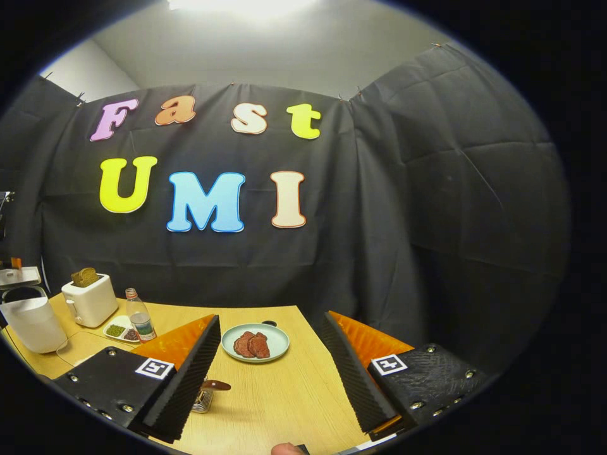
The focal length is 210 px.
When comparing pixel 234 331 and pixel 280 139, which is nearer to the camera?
pixel 234 331

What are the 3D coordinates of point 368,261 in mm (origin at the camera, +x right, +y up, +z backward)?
(278, -160, -818)

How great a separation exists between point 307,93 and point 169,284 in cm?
145.2

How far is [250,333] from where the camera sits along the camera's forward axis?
0.534m

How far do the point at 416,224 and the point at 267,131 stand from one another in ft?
2.791

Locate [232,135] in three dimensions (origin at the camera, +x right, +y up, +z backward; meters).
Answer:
(-0.332, 0.522, -0.872)

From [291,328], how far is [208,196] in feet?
2.295

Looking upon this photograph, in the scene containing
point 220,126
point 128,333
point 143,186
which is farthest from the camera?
point 220,126

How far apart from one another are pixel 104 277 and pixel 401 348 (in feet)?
2.837

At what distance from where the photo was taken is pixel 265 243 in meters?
0.904

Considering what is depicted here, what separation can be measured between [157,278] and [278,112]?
1.162 metres

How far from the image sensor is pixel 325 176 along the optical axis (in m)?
1.019

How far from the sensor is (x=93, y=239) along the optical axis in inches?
23.63

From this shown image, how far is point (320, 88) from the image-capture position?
3.608ft

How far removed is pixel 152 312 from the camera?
1.816ft

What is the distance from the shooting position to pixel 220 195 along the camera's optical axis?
0.846 meters

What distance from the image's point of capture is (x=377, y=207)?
0.861 metres

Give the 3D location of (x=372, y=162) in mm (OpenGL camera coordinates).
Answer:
(350, 355, -919)

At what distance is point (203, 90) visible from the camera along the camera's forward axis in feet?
2.678

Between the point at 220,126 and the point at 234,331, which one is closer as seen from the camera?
the point at 234,331

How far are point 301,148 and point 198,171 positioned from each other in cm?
52.9

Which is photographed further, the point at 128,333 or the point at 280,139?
the point at 280,139

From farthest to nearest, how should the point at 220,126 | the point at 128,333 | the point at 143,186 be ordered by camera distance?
1. the point at 220,126
2. the point at 143,186
3. the point at 128,333
